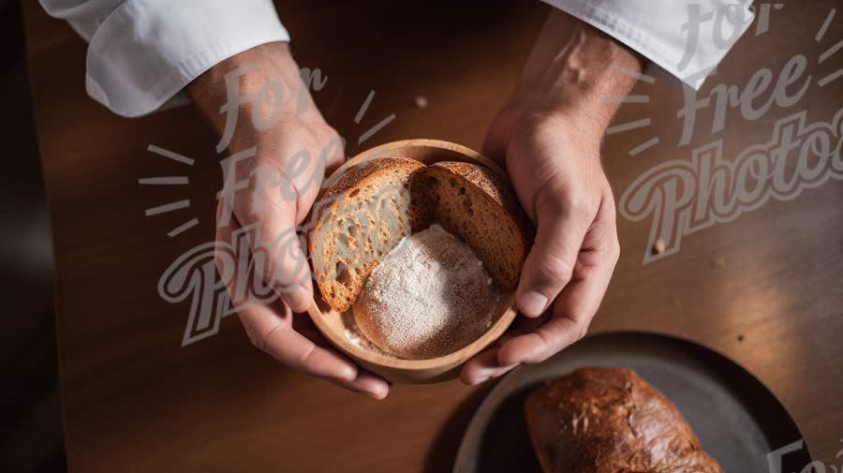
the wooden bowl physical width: 0.14 meters
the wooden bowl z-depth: 0.49 meters
